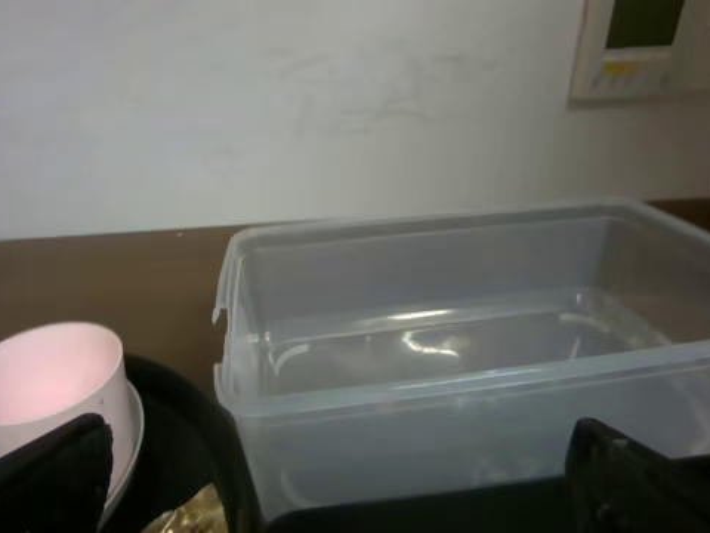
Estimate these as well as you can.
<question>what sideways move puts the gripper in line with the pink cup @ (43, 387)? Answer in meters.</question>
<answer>About 0.164m left, I think.</answer>
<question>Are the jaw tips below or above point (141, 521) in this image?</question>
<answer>The jaw tips appear above point (141, 521) in the image.</answer>
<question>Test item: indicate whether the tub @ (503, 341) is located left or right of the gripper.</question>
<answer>It's right for the tub @ (503, 341).</answer>
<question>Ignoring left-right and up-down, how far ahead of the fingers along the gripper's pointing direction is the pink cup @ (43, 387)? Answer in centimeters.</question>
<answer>Around 14.0cm forward.</answer>
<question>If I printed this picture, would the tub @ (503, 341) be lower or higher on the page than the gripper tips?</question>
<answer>In the picture, the tub @ (503, 341) appears higher than the gripper tips.</answer>
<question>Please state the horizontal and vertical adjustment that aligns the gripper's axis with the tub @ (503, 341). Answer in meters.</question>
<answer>The gripper should go 0.137m right and 0.151m down.</answer>
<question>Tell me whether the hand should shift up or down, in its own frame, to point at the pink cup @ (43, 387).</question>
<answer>Move down.</answer>
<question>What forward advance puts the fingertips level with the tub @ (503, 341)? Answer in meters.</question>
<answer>About 0.264m.</answer>
